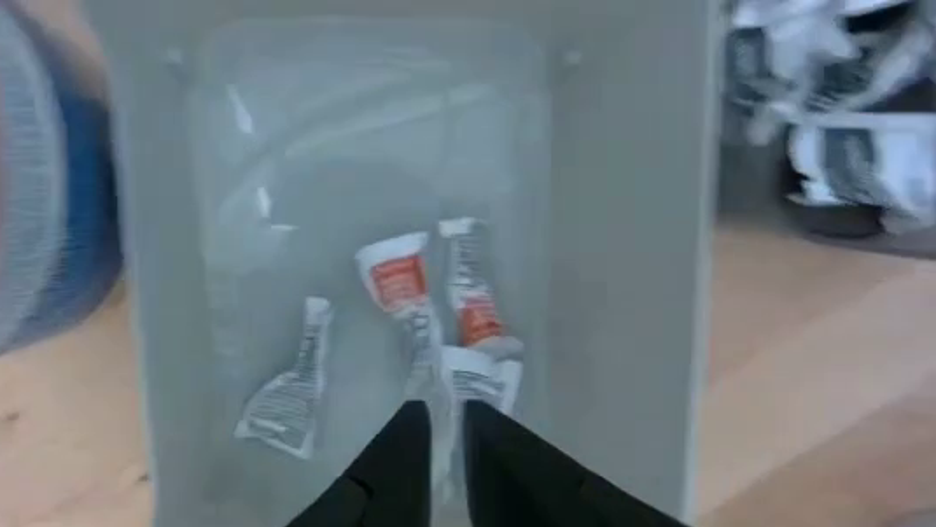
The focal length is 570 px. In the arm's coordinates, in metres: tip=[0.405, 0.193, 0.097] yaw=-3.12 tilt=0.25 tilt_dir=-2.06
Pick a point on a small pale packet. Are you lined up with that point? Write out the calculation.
Small pale packet: at (440, 372)
Where the gripper would land: (385, 343)
Error right in the picture ≈ 0.019 m
Error up in the picture ≈ -0.009 m
Picture right, in the arm's axes = (cos(yaw), sin(yaw)) = (cos(-3.12), sin(-3.12)) = (-1.000, -0.022)
Picture up, in the arm's axes = (-sin(yaw), cos(yaw)) = (0.022, -1.000)
Move = error right × picture right + error up × picture up = 0.019 × (-1.000, -0.022) + (-0.009) × (0.022, -1.000) = (-0.019, 0.009) m
Goal = tip + move = (0.405, 0.193) + (-0.019, 0.009) = (0.386, 0.202) m
Length of the move = √((-0.019)² + 0.009²) = 0.021 m
Lined up (within 0.02 m)? 0.021 ≥ 0.02, so no
